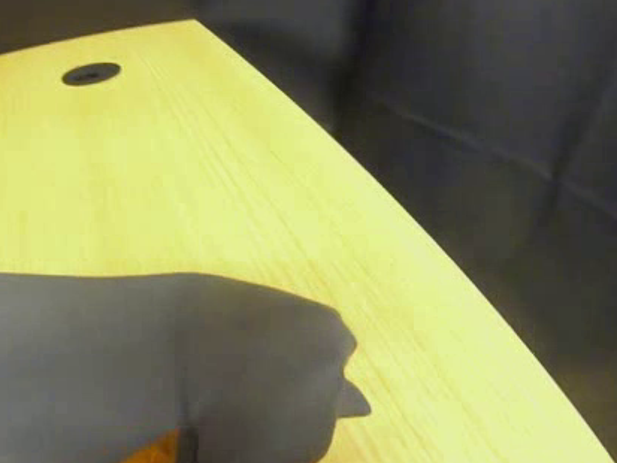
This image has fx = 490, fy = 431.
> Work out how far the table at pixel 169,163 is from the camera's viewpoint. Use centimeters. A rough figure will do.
25 centimeters
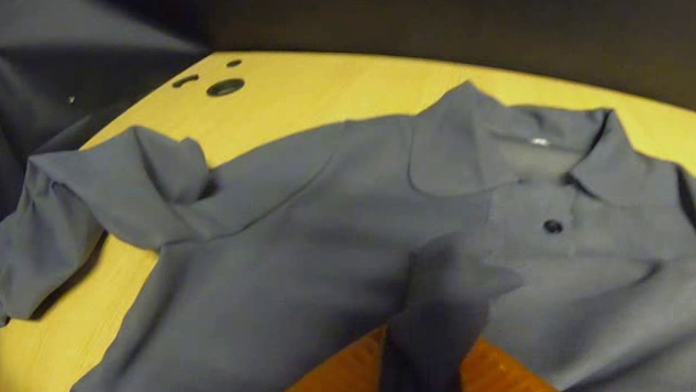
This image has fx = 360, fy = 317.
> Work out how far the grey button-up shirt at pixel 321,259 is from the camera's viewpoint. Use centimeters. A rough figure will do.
21 centimeters
